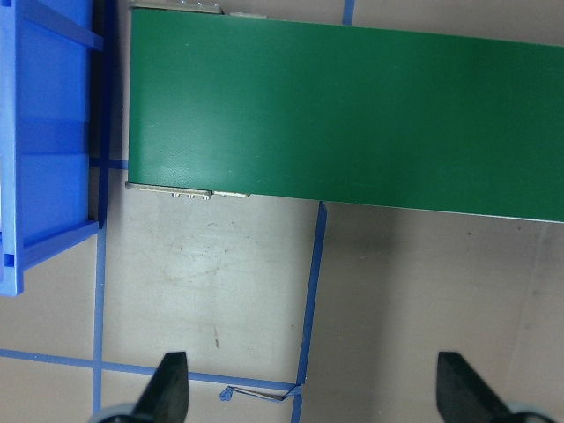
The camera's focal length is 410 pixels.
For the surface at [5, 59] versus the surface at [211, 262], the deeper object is the surface at [211, 262].
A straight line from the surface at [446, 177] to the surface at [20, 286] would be 362 mm long.
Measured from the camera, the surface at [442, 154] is 360 mm away.
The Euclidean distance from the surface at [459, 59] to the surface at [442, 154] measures 80 mm.
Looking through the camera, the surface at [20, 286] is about 315 mm away.
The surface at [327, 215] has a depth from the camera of 441 mm.
